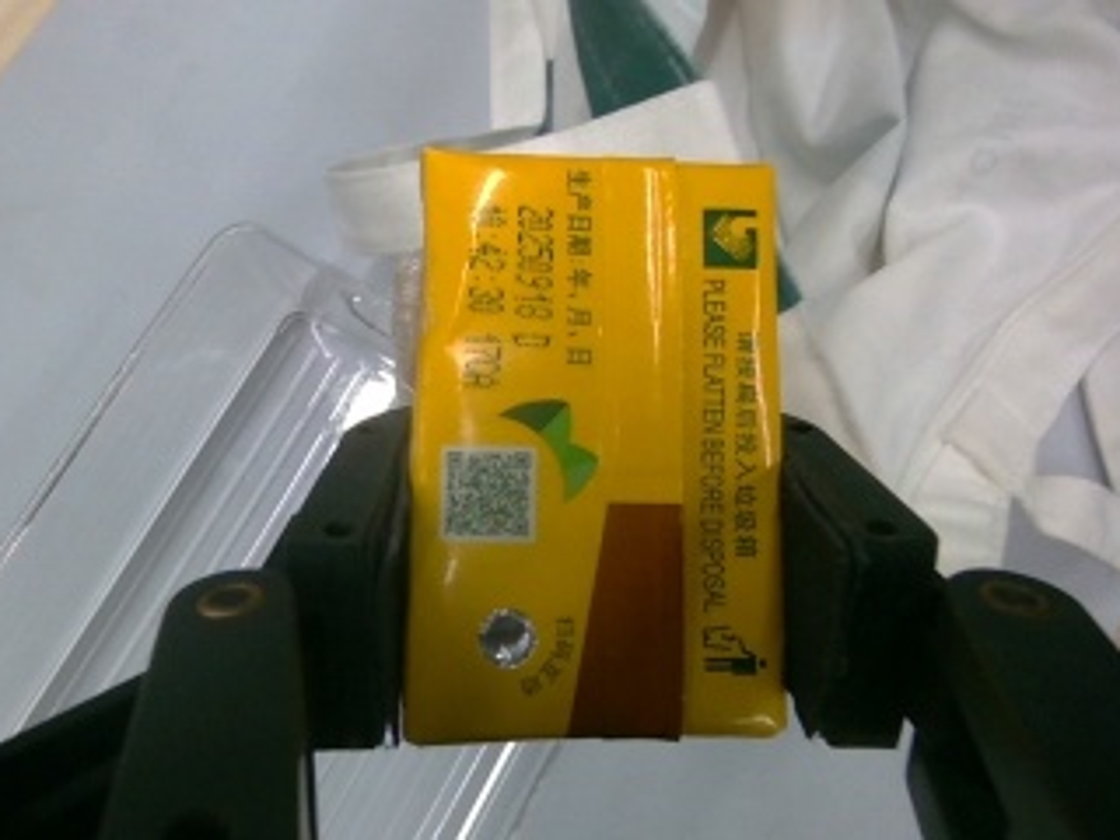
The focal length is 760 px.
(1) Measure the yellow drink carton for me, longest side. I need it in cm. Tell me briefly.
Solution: The maximum extent of the yellow drink carton is roughly 6.4 cm.
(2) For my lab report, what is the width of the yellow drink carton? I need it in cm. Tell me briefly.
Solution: The span of the yellow drink carton from edge to edge is 4.1 cm.
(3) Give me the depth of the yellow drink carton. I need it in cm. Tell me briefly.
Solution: In camera coordinates, the yellow drink carton has a depth of 8.4 cm.
